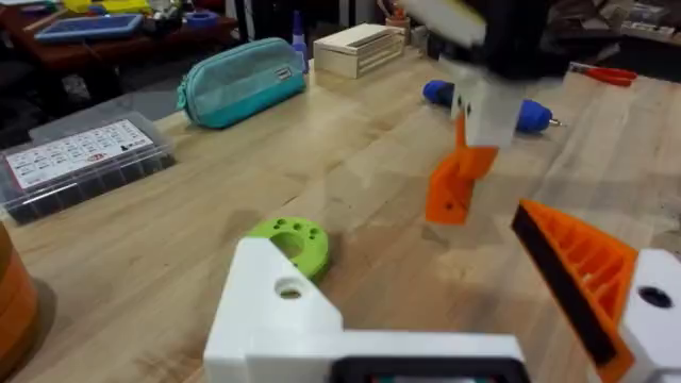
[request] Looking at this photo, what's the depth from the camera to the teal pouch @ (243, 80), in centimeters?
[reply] Approx. 63.0 centimeters.
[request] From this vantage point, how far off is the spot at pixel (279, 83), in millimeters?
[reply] Approx. 679 millimeters.
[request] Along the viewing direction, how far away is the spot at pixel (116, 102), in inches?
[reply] Approx. 55.4 inches.
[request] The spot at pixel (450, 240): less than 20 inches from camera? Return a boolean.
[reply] True
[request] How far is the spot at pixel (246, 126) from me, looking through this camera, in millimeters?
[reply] Approx. 620 millimeters.
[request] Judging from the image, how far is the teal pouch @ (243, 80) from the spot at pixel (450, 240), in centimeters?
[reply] Approx. 42.2 centimeters.
